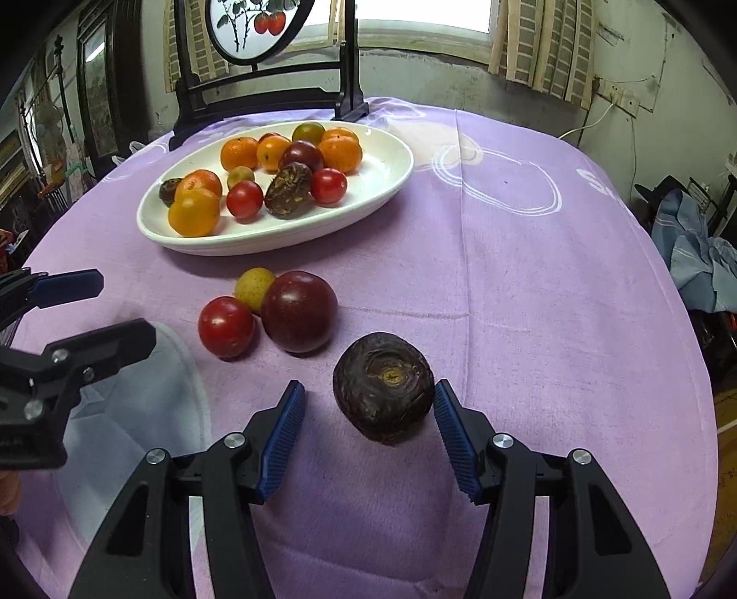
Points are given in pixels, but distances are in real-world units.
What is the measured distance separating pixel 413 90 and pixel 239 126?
2.314 feet

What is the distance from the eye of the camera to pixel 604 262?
0.604 ft

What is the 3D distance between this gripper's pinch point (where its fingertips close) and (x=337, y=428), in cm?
2.3

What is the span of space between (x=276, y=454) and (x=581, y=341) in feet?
0.576

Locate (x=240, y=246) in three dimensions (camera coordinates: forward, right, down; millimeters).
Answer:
(148, -75, -39)

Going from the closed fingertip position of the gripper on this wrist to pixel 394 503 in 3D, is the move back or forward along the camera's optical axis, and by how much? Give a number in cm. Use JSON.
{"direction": "back", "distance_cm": 3.0}

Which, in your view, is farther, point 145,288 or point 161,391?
point 145,288

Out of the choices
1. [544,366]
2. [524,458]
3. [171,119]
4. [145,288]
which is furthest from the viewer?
[171,119]

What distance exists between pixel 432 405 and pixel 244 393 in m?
0.090

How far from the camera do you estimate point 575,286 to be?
0.548 feet

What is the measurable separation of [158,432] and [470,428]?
148 millimetres

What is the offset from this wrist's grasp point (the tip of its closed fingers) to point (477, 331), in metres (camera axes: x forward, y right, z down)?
(0.020, 0.059, -0.027)

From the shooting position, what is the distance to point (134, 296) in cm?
16.1

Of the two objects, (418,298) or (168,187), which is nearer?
(418,298)

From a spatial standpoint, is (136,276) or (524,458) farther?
(136,276)

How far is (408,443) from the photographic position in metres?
0.115

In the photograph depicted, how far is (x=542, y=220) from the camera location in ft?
0.690

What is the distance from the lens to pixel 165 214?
0.201 meters

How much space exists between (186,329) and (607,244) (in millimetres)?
354

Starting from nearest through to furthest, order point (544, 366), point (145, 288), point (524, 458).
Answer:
point (524, 458) → point (544, 366) → point (145, 288)

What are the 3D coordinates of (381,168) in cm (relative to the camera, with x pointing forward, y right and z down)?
(24.4, 1.1, -13.7)

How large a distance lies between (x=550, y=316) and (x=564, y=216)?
13.8 cm

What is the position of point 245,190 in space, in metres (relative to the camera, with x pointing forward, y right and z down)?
(0.180, -0.092, -0.091)

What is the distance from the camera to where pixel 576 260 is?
0.598ft

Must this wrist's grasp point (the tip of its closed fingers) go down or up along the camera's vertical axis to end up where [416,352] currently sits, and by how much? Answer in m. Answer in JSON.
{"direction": "up", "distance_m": 0.020}

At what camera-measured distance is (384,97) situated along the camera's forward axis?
432 millimetres

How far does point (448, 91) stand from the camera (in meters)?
0.727
